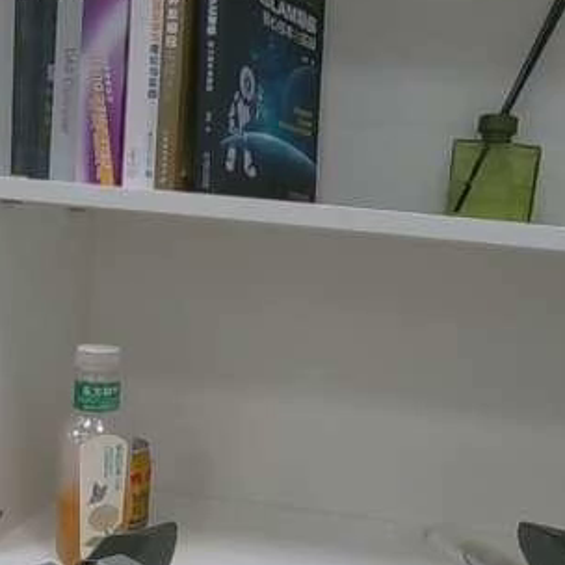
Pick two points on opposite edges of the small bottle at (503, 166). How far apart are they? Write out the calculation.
Actual size ≈ 8.2 cm
Edge pixels: (453, 162), (536, 170)
Size in the image = √((536 − 453)² + (170 − 162)²) = 83 px
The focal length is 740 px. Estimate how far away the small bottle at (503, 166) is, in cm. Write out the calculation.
Depth = focal length × actual size / size in the image = 740 × 8.2 / 83 = 73.1 cm
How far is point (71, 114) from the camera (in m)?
0.644
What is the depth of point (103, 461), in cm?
63.4
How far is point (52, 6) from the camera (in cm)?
62.9
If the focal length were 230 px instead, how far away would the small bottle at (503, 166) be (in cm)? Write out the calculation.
Depth = focal length × actual size / size in the image = 230 × 8.2 / 83 = 22.7 cm
